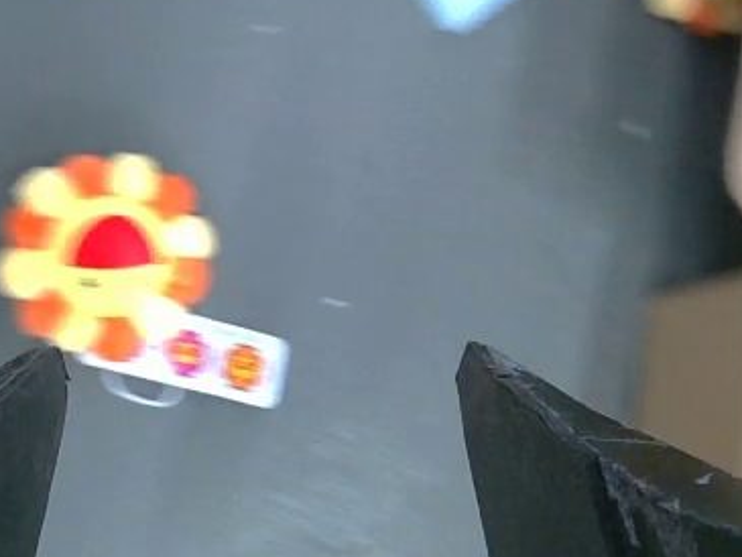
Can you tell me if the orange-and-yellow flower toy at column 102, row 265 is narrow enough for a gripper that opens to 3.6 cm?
no

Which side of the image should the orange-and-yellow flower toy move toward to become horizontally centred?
right

